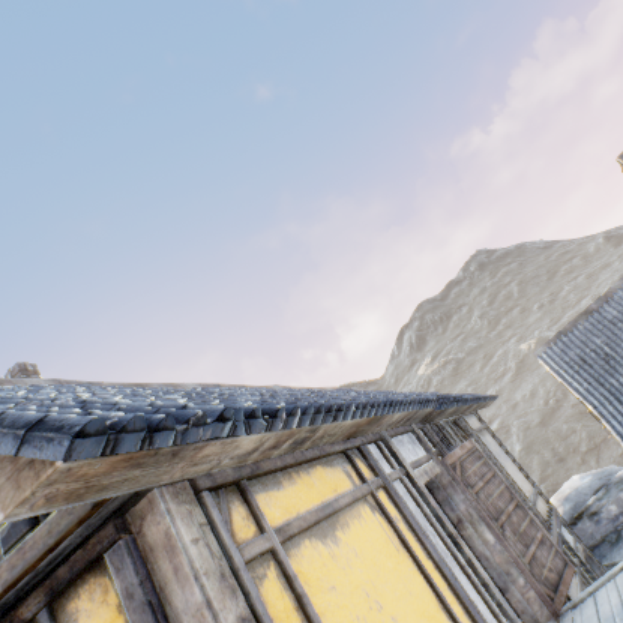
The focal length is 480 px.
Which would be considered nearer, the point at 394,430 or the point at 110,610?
the point at 110,610

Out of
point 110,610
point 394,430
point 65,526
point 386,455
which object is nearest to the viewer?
point 65,526

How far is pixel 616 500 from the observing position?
12.4 metres

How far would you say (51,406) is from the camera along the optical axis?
2.76m

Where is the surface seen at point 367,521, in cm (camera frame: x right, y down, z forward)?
(52, 177, 435)

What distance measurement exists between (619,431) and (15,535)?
12046 millimetres

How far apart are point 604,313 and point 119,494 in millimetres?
14105

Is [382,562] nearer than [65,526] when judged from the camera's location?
No

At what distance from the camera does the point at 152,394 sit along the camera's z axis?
15.4 feet

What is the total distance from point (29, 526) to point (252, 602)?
1195 mm

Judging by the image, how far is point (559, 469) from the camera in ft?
132

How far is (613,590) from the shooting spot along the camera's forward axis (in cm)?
555

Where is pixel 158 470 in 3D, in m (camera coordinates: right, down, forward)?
(-0.69, 0.72, 2.44)

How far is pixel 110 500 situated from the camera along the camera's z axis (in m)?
2.60

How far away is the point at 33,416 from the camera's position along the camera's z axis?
1.98m

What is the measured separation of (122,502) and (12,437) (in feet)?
3.03

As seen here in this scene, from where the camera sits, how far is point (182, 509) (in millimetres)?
2884

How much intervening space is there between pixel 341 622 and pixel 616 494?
41.0ft

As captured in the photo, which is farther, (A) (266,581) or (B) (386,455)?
(B) (386,455)

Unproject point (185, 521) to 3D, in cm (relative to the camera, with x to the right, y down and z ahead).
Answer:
(-65, 111, 284)

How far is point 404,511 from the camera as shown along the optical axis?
498 centimetres

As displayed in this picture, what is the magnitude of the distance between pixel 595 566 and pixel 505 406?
51388 millimetres

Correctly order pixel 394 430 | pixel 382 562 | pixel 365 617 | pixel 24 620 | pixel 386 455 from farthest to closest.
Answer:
pixel 394 430
pixel 386 455
pixel 382 562
pixel 365 617
pixel 24 620
